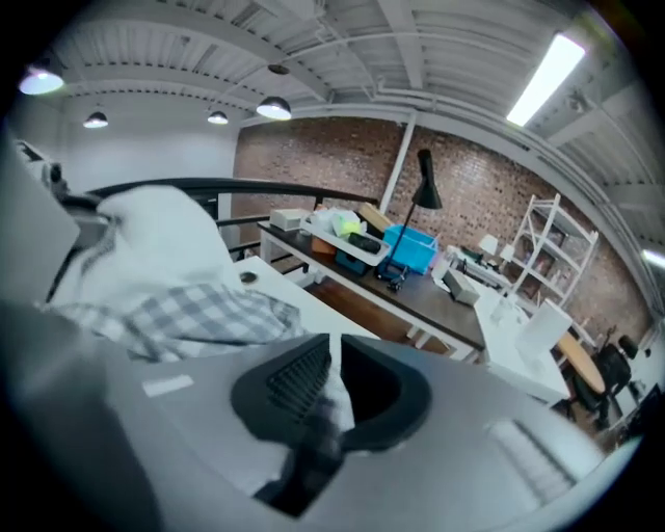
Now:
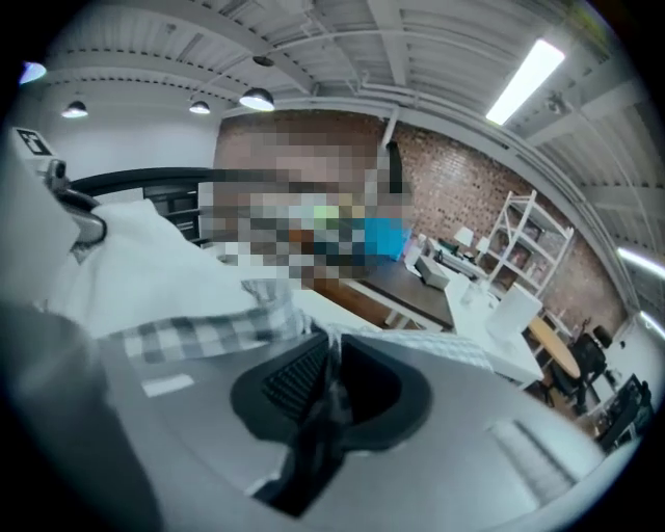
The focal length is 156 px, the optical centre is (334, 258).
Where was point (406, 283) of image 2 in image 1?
[434, 298]
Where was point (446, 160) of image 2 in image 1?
[467, 164]
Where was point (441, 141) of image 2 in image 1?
[460, 145]
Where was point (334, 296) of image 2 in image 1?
[353, 307]
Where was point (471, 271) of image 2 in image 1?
[495, 281]
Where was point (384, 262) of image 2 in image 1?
[410, 276]
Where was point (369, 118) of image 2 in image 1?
[386, 124]
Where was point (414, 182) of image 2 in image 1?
[434, 188]
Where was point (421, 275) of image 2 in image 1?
[450, 291]
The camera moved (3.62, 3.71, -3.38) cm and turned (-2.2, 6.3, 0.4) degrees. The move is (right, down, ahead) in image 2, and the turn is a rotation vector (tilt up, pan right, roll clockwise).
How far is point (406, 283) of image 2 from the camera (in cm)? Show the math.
In image 1: (434, 298)
Lens distortion: too large to triangulate
Estimated depth ~ 67.1 cm
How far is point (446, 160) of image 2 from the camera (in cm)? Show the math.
In image 1: (467, 164)
Lens distortion: too large to triangulate
Estimated depth ~ 190.5 cm
